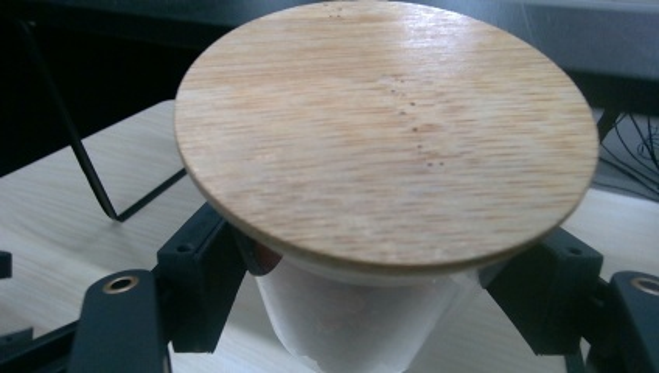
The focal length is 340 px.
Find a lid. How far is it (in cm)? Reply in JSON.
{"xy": [384, 129], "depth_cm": 6.2}
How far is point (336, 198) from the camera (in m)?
0.052
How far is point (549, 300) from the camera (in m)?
0.071
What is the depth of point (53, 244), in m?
0.381
